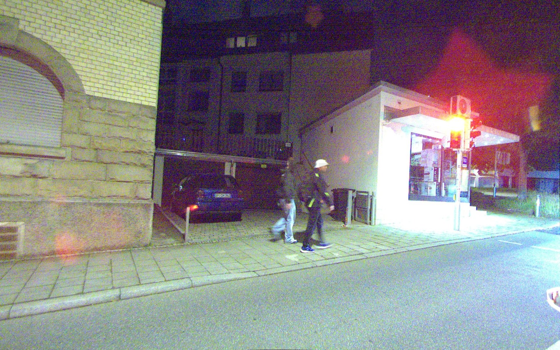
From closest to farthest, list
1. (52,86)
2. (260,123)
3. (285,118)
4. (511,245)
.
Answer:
(52,86), (511,245), (285,118), (260,123)

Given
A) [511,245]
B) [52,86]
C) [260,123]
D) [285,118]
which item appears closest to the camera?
[52,86]

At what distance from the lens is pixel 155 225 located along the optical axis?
7.23 metres

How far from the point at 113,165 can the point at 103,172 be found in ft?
0.63

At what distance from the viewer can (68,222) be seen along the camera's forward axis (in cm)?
492

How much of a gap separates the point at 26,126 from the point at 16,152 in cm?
49

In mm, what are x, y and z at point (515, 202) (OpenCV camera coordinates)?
(11654, 1220, 14330)

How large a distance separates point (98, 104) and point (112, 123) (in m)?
0.37

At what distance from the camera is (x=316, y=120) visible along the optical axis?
46.5 ft

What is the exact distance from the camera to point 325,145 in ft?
42.7

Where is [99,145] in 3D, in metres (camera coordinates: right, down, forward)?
(-3.30, -0.55, 5.19)

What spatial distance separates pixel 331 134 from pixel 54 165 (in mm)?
9772

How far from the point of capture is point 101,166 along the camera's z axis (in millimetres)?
5225

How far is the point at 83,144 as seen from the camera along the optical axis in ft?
16.7

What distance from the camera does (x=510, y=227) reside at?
9.02 metres

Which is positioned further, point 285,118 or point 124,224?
point 285,118

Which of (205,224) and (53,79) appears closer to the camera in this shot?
(53,79)

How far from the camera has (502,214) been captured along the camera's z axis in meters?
11.5

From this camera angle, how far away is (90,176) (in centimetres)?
514

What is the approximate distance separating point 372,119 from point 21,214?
28.8 feet

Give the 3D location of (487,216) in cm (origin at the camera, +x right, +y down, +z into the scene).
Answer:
(780, 143, 1090)

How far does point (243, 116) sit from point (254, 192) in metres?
7.37
